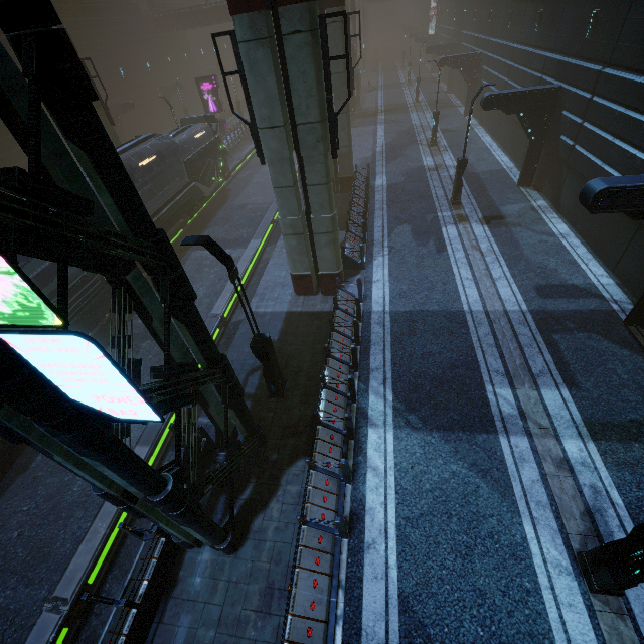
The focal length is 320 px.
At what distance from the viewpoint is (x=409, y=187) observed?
21344mm

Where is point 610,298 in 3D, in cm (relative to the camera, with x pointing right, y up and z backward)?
(1065, 87, -1190)

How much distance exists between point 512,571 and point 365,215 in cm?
1502

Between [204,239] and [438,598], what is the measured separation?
8.84m

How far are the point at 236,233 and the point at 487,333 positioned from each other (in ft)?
55.7

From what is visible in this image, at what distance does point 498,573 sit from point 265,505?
17.6 feet

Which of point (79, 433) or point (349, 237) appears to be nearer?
point (79, 433)

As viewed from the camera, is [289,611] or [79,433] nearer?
[79,433]

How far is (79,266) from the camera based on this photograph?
15.9 feet

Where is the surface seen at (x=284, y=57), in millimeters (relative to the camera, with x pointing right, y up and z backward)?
(-1053, 7370, -8984)

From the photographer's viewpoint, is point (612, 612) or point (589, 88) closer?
point (612, 612)

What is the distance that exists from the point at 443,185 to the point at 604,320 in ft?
43.6

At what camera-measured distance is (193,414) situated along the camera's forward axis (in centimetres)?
768

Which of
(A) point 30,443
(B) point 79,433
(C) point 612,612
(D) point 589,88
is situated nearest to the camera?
(B) point 79,433

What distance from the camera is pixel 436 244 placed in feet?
52.5

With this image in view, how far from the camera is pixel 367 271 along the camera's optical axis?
15047 mm

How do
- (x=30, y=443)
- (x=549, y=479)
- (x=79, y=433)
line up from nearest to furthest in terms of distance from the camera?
(x=79, y=433) → (x=30, y=443) → (x=549, y=479)

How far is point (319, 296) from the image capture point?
14125 mm

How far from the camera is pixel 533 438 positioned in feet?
28.1

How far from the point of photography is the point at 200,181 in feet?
75.4

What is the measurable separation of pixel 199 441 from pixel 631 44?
19.9 meters

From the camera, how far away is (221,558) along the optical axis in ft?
24.5

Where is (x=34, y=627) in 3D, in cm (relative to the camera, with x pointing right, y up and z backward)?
(-649, -689, -727)
